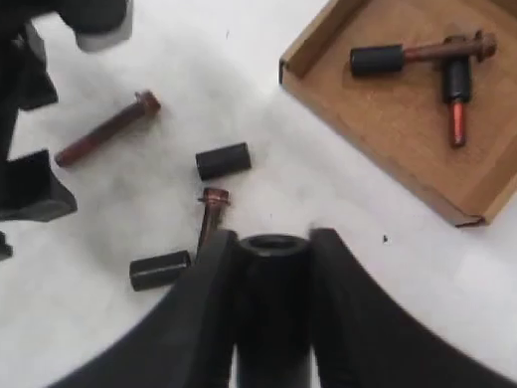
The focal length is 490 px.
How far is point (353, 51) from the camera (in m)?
0.326
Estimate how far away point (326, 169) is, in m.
0.322
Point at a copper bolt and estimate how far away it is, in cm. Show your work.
Pixel: (483, 47)
Edge pixels: (416, 47), (496, 46)
Size in the image = sqrt((496 - 416)^2 + (47 - 46)^2) = 80 px
Physical size ≈ 5.0 cm
Depth = focal length * physical size / size in the image = 490 * 5.0 / 80 = 30.6 cm
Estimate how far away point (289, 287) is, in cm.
10.5
